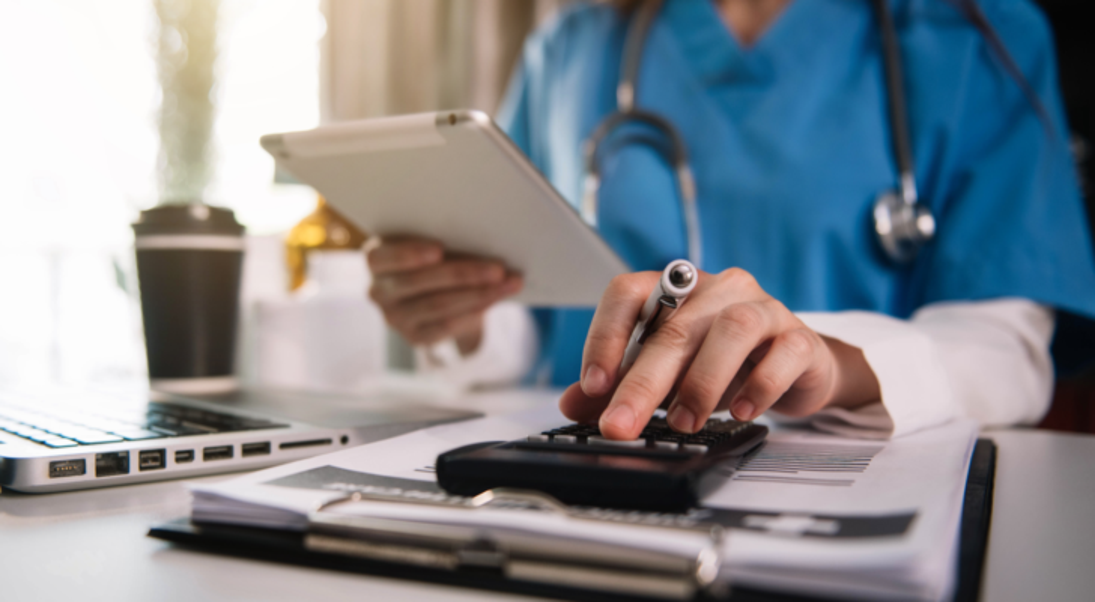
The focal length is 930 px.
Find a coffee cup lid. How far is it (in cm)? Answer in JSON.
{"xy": [187, 221], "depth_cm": 65.2}
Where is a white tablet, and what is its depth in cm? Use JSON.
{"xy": [454, 196], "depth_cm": 56.4}
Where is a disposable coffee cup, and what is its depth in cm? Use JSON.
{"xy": [190, 295], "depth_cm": 66.8}
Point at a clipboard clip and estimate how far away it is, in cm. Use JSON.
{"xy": [516, 551], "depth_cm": 28.9}
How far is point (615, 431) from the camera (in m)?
0.372
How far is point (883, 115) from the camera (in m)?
0.810
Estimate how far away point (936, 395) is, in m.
0.509
